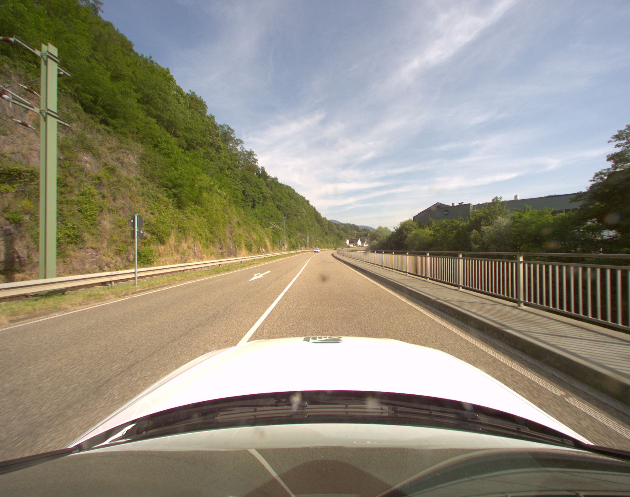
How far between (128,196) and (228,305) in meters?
20.2

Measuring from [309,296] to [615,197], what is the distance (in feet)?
120

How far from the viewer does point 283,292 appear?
26.7 feet

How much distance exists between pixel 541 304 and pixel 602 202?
3828 centimetres

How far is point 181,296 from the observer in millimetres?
7603

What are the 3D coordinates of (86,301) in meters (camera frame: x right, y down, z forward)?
(-6.61, 1.51, 6.69)

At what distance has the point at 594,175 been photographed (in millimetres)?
28839

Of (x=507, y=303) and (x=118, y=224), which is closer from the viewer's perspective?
(x=507, y=303)

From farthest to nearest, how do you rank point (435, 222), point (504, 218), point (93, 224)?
point (435, 222) → point (504, 218) → point (93, 224)

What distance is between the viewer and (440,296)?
20.9 ft

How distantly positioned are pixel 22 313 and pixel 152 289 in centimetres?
368

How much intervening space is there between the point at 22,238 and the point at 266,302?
1431 cm

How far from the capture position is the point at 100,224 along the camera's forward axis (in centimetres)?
1599

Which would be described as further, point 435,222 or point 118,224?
point 435,222

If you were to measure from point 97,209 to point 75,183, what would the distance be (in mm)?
1883

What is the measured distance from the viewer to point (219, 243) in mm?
35449

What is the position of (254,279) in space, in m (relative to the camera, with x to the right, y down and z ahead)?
(-3.25, 1.58, 11.76)

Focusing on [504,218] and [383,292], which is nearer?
[383,292]

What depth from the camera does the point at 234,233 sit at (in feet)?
140

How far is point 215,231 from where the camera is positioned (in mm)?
34452

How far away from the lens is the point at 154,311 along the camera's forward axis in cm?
568

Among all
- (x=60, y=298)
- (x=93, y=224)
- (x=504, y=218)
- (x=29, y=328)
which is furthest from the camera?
(x=504, y=218)

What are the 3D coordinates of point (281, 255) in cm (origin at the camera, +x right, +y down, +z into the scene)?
(-596, 132, 3714)
